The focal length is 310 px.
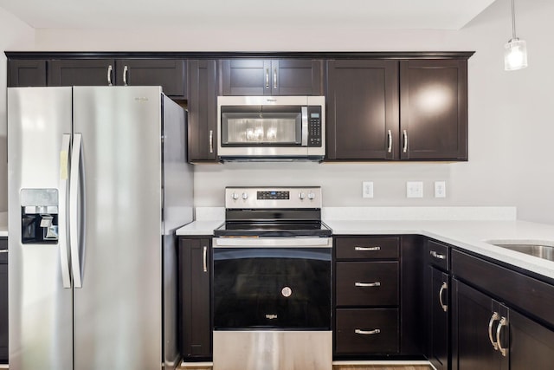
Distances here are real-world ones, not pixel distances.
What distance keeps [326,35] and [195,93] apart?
1.19 m

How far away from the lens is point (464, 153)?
226cm

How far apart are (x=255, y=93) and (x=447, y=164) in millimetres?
1653

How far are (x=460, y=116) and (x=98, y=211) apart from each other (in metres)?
2.48

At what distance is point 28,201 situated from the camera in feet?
5.64

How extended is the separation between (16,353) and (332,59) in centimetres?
270

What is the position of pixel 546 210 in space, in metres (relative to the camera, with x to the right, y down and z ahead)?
(2.14, 0.20, 2.46)

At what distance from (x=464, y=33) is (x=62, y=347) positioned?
357 centimetres

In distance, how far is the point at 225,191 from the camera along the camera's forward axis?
2.47 metres

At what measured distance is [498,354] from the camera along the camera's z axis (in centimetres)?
129

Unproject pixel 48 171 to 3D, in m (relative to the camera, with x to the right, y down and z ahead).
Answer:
(-1.27, -0.08, 1.72)

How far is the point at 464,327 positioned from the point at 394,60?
1.76 meters

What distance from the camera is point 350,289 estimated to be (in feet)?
6.56

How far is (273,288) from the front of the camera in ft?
6.43

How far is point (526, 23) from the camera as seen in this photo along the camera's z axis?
248 cm

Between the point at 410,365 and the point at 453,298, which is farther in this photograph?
the point at 410,365

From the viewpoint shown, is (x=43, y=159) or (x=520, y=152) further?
(x=520, y=152)

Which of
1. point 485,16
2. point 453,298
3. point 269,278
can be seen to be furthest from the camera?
point 485,16

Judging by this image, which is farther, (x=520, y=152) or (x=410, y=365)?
(x=520, y=152)

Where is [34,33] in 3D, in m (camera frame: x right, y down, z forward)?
(-1.98, -1.23, 2.53)

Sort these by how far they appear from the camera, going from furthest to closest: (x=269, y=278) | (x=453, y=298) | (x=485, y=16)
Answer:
(x=485, y=16), (x=269, y=278), (x=453, y=298)

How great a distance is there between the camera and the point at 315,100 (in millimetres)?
2207

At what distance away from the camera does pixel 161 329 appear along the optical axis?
178 centimetres
